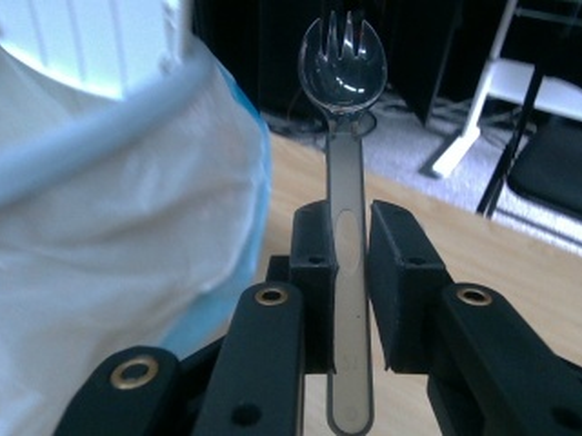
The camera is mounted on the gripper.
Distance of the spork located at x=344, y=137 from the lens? Approximately 10.9 centimetres
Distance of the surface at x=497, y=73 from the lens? Approximately 166.4 centimetres
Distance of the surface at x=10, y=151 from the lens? Approximately 12.5 centimetres
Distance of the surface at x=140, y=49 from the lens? Approximately 19.0 centimetres
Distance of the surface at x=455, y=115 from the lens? Approximately 203.4 centimetres
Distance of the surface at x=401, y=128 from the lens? Approximately 200.6 centimetres
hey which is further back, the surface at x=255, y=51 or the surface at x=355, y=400 The surface at x=255, y=51
